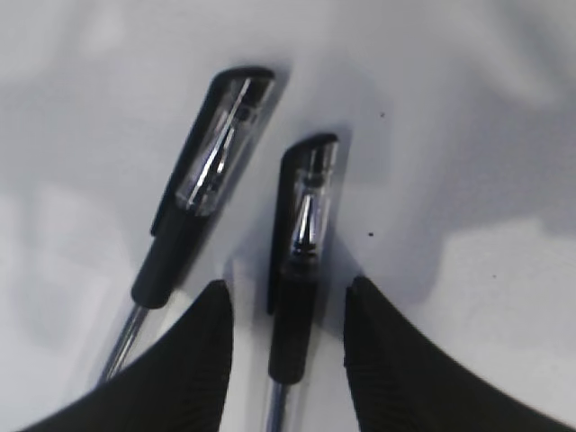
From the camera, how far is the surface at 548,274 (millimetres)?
113 millimetres
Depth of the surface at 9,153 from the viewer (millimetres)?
119 millimetres
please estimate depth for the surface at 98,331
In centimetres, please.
13.4 centimetres
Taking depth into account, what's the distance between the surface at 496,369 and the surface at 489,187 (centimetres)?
5.3 centimetres
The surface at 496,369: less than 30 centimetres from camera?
yes
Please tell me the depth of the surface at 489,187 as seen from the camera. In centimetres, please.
10.7 centimetres
